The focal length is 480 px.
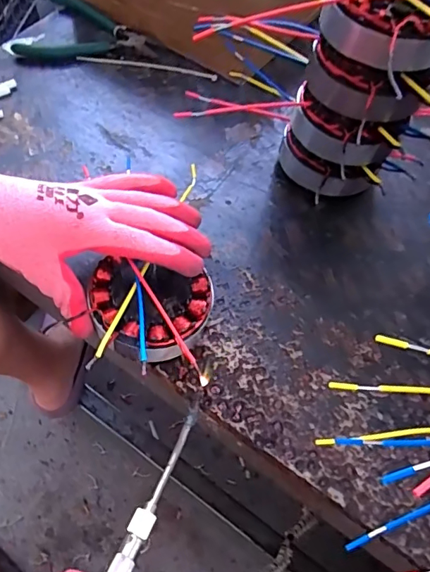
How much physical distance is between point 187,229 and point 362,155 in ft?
0.504

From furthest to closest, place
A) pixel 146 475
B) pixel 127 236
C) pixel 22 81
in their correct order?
pixel 146 475
pixel 22 81
pixel 127 236

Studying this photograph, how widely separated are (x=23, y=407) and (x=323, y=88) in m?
0.736

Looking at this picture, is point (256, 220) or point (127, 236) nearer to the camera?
point (127, 236)

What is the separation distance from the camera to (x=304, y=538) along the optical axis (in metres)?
0.820

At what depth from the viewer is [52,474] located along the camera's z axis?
0.793 m

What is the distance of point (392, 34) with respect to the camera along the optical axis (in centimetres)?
31.2

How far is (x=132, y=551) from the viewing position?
244mm

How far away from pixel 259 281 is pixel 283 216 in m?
0.071

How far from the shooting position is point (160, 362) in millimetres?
334

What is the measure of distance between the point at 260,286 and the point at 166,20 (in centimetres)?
30.4

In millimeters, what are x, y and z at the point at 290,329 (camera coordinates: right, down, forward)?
(55, 34, 369)

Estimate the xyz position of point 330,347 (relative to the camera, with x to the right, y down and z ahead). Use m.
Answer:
(0.083, 0.047, 0.366)

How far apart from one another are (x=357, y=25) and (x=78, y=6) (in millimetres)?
351

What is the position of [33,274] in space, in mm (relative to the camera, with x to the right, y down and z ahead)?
(-121, -7, 303)

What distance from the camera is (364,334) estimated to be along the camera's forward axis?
37.5 centimetres

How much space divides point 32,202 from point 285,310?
0.202 metres

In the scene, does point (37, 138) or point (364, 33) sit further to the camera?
point (37, 138)

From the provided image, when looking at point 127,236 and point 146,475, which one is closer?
point 127,236

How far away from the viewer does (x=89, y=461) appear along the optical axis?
0.816m

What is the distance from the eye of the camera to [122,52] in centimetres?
50.3

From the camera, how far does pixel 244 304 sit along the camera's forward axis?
0.376 m

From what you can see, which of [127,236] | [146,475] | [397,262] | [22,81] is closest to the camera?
[127,236]
